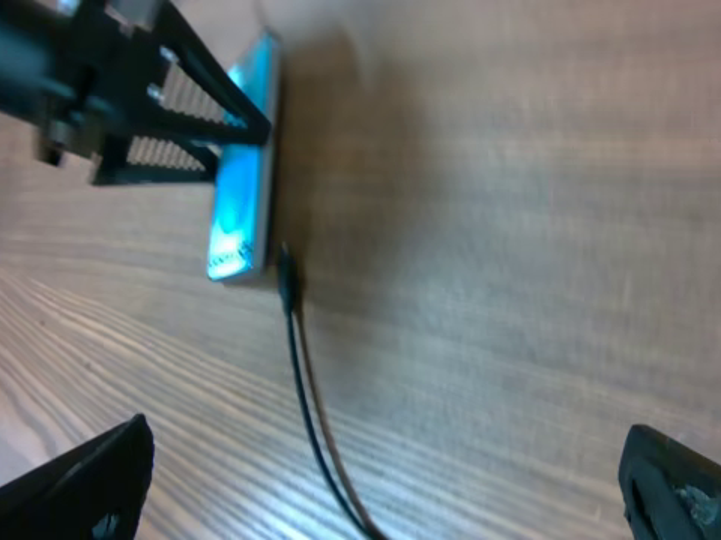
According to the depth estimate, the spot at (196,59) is 23.8 cm from the camera.
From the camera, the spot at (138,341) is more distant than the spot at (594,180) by 17.3 cm.
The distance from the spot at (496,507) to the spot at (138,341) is 27.6 cm.
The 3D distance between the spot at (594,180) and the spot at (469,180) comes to 5.4 cm.
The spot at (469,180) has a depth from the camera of 22.0 cm.
